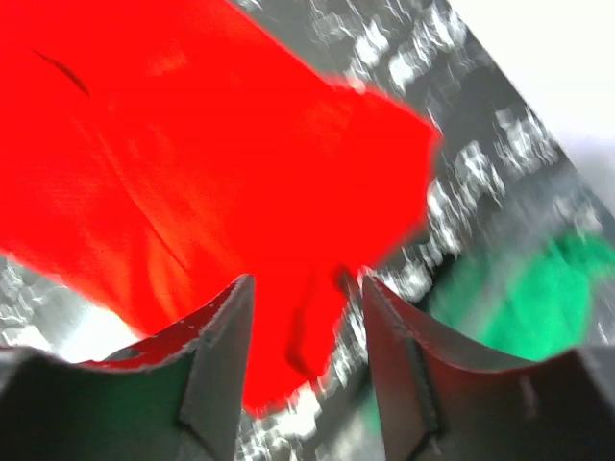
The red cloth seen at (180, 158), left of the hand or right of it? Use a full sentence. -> To center on the red cloth seen at (180, 158), the arm must translate left.
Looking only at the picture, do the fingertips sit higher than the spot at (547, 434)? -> Yes.
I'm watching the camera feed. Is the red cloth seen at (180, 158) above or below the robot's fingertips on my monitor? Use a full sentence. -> The red cloth seen at (180, 158) appears above the robot's fingertips in the photo.
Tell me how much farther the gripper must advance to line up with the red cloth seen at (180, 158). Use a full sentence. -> In the gripper's forward direction, the gap from the tips to the red cloth seen at (180, 158) measures 13.1 cm.
